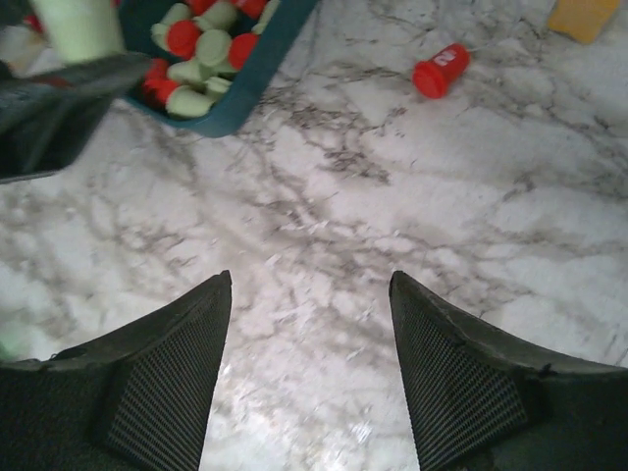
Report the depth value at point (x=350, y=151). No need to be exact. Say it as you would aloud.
thirty-seven centimetres
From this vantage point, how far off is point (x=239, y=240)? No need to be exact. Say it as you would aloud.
thirty-eight centimetres
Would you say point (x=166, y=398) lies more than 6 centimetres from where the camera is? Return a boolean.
true
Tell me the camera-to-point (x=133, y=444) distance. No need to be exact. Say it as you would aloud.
seven centimetres
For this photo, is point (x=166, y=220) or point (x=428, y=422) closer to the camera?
point (x=428, y=422)
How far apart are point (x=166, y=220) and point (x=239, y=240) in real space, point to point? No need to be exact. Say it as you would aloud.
nine centimetres
